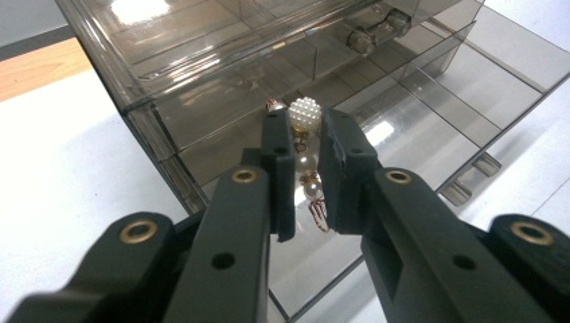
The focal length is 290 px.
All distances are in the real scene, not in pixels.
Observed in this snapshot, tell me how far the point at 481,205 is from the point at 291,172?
6.22 inches

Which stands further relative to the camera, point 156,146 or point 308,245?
point 308,245

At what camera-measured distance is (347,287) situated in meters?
0.155

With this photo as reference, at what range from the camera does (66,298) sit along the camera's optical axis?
4.6 cm

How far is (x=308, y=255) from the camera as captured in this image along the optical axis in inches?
6.46

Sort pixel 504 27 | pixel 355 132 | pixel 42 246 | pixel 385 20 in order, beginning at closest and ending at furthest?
pixel 355 132 → pixel 385 20 → pixel 42 246 → pixel 504 27

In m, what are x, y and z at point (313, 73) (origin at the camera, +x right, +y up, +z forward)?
(0.014, 0.041, 0.137)

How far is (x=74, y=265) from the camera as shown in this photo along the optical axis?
0.159 m

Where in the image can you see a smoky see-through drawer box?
(203, 61)

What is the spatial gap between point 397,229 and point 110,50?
11.0 cm

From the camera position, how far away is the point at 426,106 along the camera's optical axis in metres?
0.228

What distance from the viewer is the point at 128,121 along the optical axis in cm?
8.9

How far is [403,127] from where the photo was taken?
0.216 meters

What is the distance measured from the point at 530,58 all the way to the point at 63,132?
325mm

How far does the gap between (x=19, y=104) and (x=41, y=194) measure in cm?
9.6

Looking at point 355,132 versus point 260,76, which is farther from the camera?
point 260,76

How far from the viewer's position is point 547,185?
0.189 m

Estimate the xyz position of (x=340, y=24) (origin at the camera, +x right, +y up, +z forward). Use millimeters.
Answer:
(25, 58, 125)
